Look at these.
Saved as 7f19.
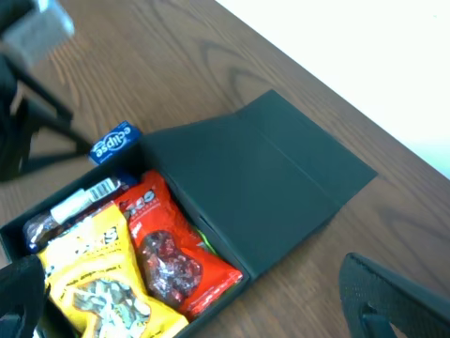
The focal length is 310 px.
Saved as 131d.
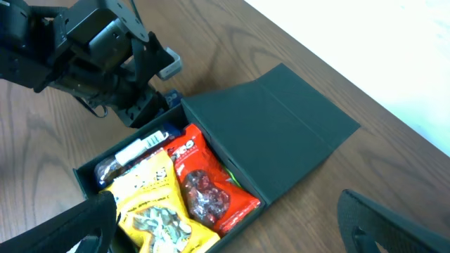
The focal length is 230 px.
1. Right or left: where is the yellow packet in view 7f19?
left
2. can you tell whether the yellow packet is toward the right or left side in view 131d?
left
